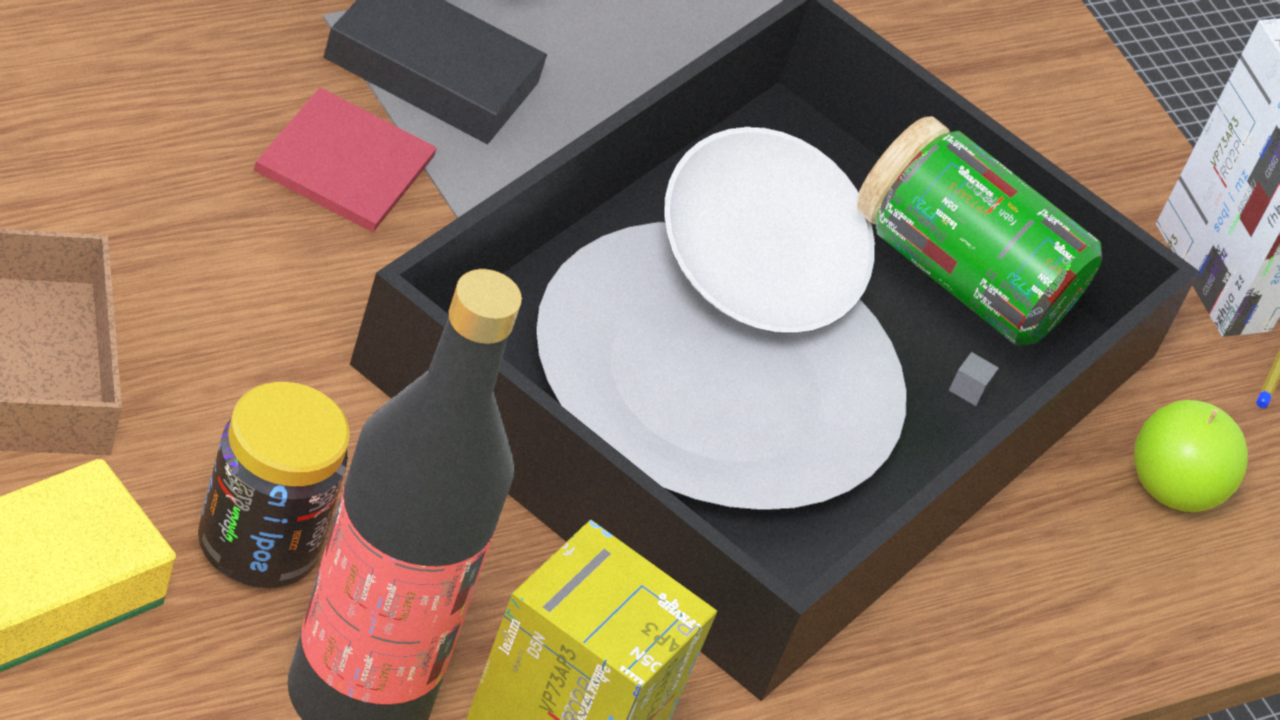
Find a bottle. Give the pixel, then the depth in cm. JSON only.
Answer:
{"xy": [412, 527], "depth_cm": 168.7}

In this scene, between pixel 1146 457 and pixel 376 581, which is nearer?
pixel 376 581

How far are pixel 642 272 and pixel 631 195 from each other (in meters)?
0.074

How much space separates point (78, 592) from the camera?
178.3cm

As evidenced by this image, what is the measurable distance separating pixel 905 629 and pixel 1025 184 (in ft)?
0.906

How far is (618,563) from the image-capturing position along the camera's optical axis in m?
1.776

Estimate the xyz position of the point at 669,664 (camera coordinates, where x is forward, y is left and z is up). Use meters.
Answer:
(1.751, -0.014, -0.149)

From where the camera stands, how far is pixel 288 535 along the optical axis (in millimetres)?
1830

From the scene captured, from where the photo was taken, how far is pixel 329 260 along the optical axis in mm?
2037

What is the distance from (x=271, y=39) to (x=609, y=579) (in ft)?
1.730

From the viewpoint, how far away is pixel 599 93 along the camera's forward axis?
7.175 ft

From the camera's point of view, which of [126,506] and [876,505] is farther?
[876,505]

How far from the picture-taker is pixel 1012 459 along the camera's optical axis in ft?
6.616

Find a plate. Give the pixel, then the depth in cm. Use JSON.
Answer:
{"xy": [715, 381], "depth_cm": 203.7}

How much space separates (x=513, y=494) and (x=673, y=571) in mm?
109

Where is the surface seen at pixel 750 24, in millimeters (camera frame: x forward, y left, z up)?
(2149, -66, 201)

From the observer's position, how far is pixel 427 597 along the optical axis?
1725 millimetres

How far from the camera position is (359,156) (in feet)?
6.844

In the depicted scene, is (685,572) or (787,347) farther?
(787,347)
